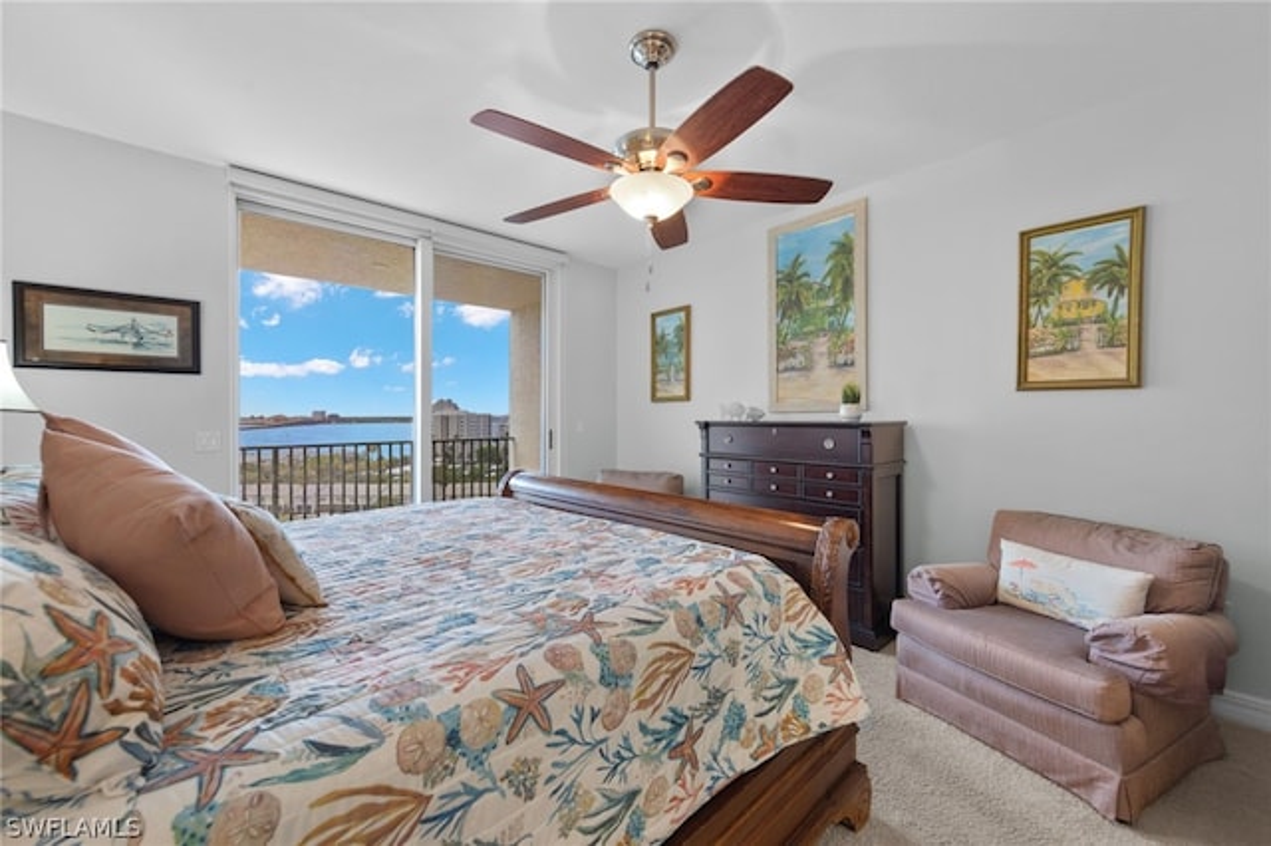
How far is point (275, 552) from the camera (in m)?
1.215
